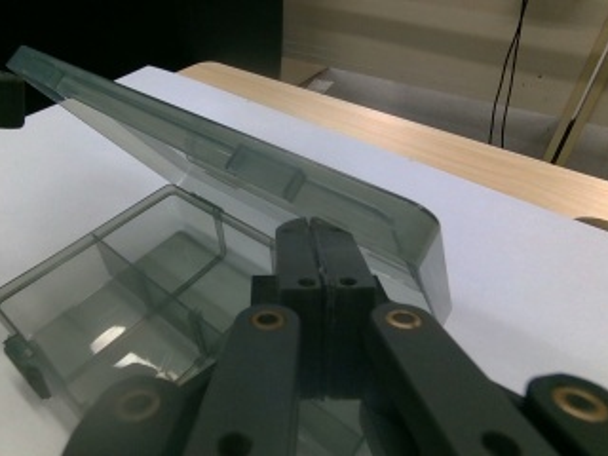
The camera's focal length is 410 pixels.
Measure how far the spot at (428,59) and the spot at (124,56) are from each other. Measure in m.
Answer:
approximately 0.976 meters
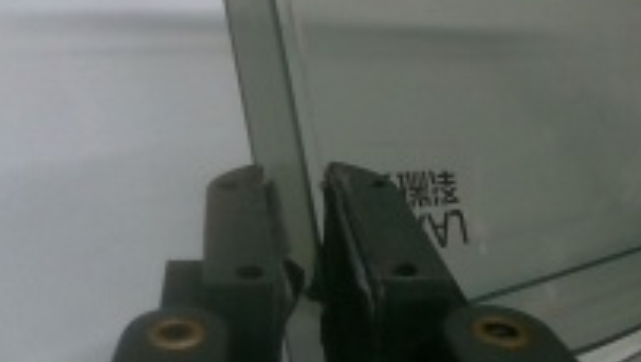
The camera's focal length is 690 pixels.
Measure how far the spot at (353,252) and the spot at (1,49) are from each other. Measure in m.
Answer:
approximately 0.103 meters
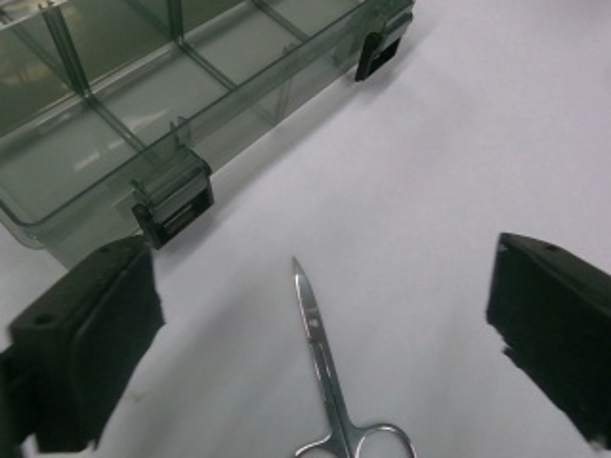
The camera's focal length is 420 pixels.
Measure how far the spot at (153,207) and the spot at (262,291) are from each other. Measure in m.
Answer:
approximately 0.049 meters
